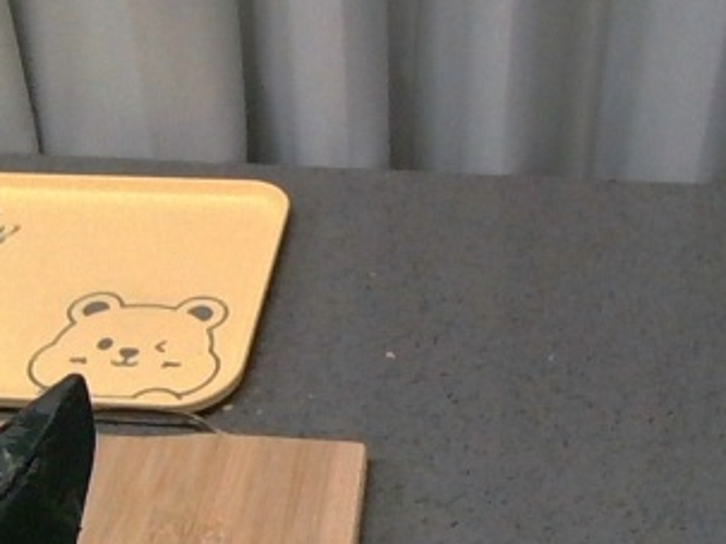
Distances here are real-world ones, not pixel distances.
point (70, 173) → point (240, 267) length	19 centimeters.
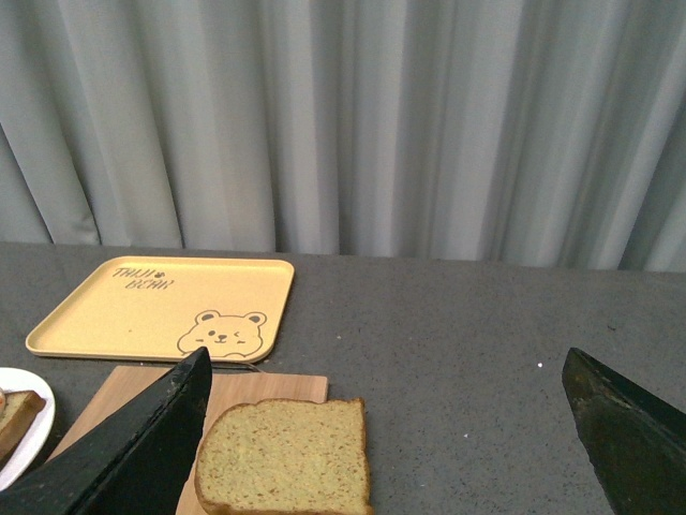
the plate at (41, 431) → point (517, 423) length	46 centimeters.
